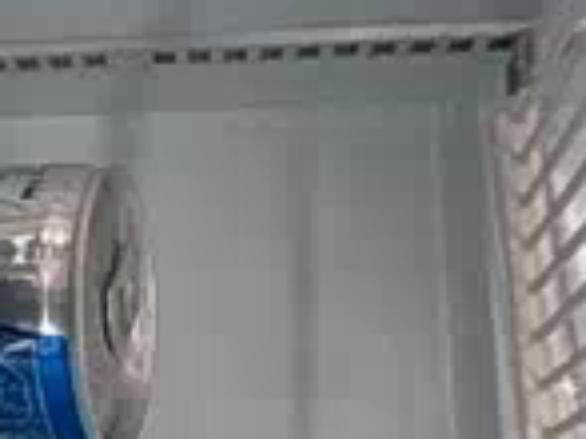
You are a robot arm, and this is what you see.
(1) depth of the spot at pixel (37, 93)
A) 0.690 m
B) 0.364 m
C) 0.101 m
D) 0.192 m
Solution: B
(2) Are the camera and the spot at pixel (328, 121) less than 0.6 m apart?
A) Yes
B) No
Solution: A
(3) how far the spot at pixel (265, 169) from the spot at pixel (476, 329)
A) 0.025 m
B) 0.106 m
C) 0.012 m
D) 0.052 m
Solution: B
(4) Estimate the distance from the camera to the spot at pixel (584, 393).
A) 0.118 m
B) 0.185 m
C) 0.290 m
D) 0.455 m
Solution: C
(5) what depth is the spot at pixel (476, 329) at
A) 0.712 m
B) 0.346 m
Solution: B
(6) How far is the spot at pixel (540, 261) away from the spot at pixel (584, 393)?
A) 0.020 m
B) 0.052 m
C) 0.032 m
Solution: B
